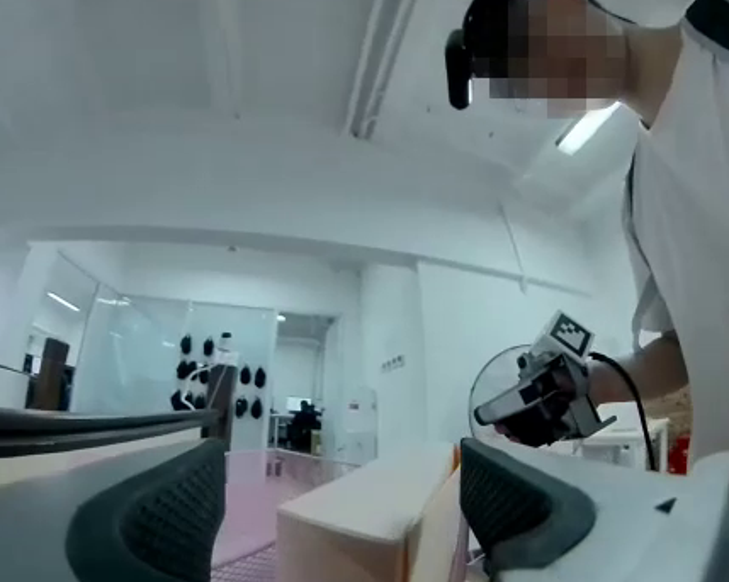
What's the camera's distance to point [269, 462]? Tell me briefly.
It's roughly 0.33 m from the lens.
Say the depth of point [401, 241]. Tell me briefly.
Close to 1.87 m.
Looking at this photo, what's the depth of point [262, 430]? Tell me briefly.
2.70 m from the camera.
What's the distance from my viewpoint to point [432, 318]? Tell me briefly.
About 1.72 m.
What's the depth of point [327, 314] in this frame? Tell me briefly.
3.53 m from the camera.
